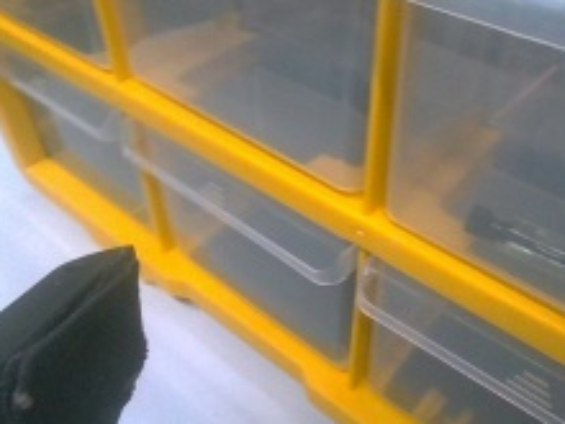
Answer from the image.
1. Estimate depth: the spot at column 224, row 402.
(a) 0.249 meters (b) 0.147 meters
(a) 0.249 meters
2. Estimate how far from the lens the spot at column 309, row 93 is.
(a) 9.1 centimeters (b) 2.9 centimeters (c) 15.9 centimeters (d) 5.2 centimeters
(c) 15.9 centimeters
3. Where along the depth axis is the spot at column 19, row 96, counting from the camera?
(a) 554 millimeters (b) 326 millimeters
(b) 326 millimeters
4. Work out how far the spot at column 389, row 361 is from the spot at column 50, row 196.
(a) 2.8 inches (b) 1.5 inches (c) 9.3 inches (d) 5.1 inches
(c) 9.3 inches
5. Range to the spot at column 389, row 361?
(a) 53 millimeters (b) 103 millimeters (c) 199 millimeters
(c) 199 millimeters
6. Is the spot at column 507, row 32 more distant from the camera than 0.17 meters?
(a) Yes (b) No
(b) No
